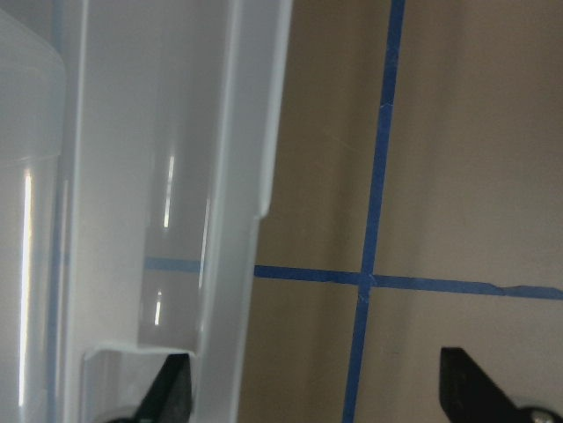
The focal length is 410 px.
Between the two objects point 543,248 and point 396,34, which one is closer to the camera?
point 396,34

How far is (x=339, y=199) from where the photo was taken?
1.040 ft

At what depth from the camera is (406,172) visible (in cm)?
31.5

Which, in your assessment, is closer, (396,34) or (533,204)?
(396,34)

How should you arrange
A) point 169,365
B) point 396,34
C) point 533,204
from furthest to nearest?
point 533,204 > point 396,34 > point 169,365

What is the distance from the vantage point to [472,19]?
0.299 meters

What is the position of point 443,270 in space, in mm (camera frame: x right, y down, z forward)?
(128, 47, 327)

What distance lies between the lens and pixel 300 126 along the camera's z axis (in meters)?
0.308

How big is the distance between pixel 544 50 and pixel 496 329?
0.220 meters

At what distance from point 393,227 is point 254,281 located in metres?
0.117

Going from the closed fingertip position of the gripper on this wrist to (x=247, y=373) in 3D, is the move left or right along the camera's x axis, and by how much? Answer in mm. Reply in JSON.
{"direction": "left", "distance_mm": 41}

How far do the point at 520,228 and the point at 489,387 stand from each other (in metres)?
0.247

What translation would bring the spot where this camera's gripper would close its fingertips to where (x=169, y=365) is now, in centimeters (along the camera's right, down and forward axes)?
(-4.9, -0.7, -2.7)

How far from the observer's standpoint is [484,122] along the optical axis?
310 millimetres

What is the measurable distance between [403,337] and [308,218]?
126 mm

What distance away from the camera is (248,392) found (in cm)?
33.8

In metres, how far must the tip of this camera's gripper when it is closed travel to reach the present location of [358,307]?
0.178

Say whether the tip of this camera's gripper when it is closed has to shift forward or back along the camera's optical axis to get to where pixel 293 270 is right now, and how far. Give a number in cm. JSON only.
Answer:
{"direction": "forward", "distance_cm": 16.4}

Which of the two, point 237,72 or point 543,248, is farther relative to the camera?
point 543,248

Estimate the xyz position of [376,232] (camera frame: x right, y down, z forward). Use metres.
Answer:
(0.073, 0.016, 0.321)

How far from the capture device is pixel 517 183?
318 millimetres

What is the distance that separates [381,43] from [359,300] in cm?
19.7

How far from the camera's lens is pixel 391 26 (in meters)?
0.299

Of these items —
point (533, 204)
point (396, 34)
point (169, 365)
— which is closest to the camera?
point (169, 365)

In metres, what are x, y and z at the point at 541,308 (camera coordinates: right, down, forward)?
(0.211, 0.080, 0.333)

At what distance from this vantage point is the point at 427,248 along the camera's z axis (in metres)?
0.324

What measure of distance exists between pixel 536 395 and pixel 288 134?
0.302m
